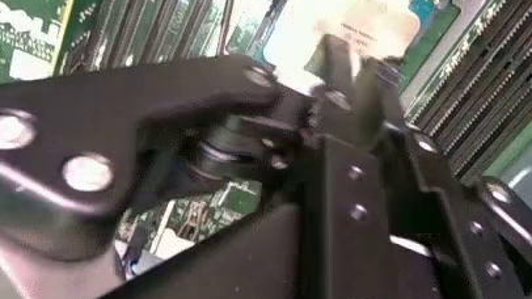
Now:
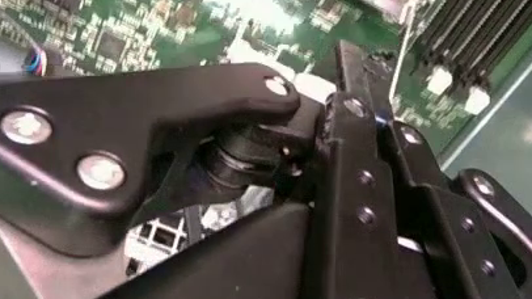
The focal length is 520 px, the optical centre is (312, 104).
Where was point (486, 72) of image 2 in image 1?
hidden
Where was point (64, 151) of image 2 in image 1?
on the gripper
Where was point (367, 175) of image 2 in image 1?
on the gripper
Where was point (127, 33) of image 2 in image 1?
hidden
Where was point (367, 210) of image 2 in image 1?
on the gripper
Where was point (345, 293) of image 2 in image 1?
on the gripper
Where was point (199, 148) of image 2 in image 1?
on the gripper
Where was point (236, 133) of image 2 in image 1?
on the gripper
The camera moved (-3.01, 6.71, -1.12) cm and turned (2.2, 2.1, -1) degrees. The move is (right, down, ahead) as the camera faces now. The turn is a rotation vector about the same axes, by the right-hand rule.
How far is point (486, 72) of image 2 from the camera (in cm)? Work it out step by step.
Same point in image 1: hidden, so can't triangulate
Estimated depth ≈ 23.2 cm
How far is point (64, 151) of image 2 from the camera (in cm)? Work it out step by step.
Same point in image 1: it moves with the camera, so can't triangulate
Estimated depth ≈ 6.8 cm
